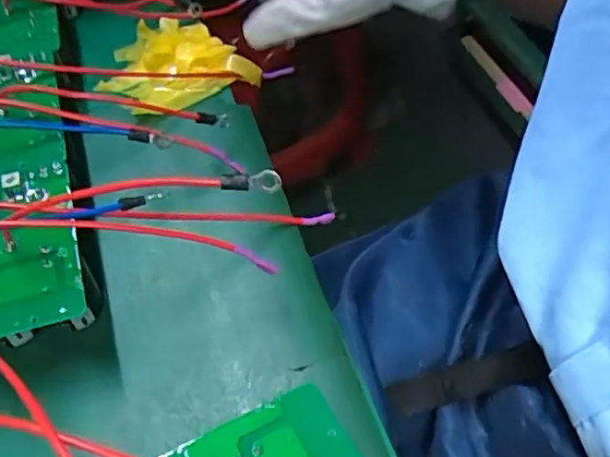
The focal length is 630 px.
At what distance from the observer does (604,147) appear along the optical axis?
0.321 m

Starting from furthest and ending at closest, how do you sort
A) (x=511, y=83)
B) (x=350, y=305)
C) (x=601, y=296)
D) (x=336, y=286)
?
1. (x=511, y=83)
2. (x=336, y=286)
3. (x=350, y=305)
4. (x=601, y=296)

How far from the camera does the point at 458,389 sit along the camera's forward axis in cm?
43.6

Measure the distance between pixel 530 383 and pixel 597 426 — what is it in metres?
0.085

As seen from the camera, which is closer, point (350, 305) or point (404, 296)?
point (350, 305)

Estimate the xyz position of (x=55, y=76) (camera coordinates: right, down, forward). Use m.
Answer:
(-0.166, -0.102, 0.416)

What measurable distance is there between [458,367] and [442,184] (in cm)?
144.3

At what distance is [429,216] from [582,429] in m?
0.238

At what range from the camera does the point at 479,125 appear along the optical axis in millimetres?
1771

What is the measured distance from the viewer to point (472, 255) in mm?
497

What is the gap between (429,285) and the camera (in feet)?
1.603

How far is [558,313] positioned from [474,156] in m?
1.566

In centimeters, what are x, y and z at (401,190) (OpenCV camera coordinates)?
(26.9, -10.5, 174.9)

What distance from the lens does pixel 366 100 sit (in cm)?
145.4

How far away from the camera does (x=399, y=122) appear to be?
5.160ft

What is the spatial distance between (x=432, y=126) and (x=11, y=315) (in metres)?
1.472

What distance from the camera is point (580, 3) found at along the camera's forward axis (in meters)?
0.321

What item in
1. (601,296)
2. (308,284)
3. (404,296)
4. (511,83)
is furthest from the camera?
(511,83)

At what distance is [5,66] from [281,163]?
87.8 cm

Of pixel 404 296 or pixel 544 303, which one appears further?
pixel 404 296

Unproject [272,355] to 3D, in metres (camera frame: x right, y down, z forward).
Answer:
(-0.018, 0.073, 0.357)

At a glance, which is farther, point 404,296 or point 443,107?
point 443,107

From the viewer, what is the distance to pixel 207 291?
38.2cm
